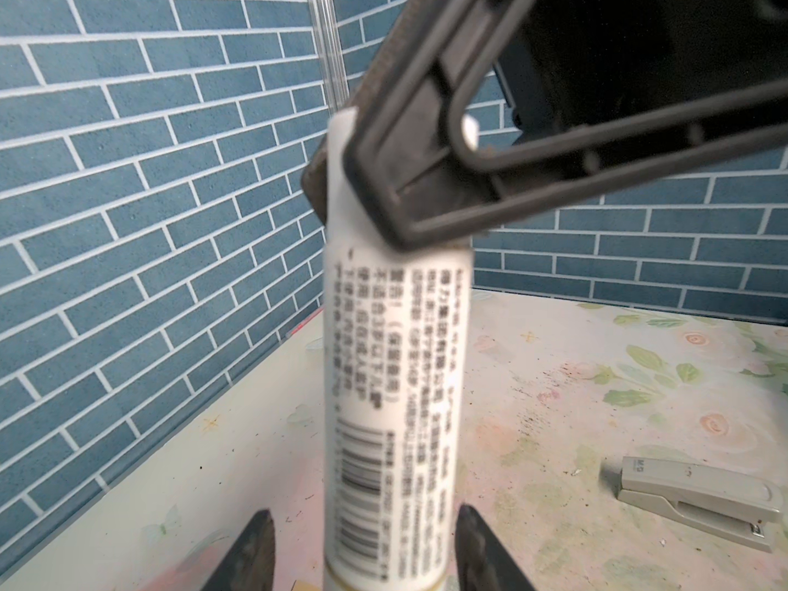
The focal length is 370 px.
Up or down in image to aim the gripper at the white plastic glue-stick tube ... Up.
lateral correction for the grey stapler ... Right.
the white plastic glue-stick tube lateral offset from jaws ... Right 0.006 metres.
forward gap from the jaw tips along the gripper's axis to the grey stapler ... 0.136 metres.
